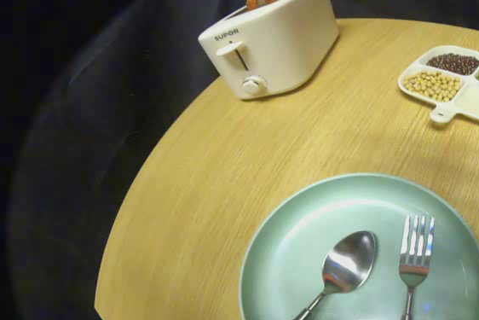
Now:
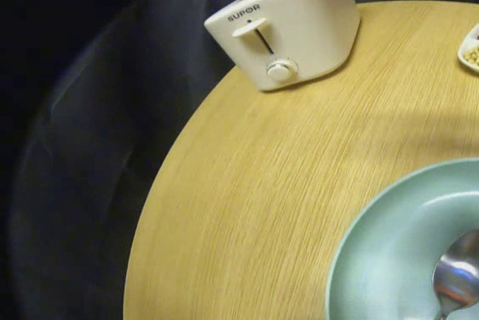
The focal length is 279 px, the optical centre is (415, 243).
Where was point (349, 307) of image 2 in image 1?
[257, 280]
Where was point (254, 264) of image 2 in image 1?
[204, 242]
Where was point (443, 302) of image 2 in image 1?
[324, 286]
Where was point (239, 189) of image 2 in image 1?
[205, 181]
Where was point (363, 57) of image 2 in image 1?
[325, 76]
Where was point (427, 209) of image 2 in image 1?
[328, 212]
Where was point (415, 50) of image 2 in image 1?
[370, 73]
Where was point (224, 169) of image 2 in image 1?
[198, 163]
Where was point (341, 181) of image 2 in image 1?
[276, 183]
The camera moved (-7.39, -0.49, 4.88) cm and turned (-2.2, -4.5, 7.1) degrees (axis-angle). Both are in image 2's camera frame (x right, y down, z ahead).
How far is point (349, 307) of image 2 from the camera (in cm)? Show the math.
Same point in image 1: (257, 280)
Lens distortion: too large to triangulate
Depth: about 18.8 cm
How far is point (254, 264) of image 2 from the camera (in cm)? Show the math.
Same point in image 1: (204, 242)
Lens distortion: too large to triangulate
Depth: about 22.8 cm
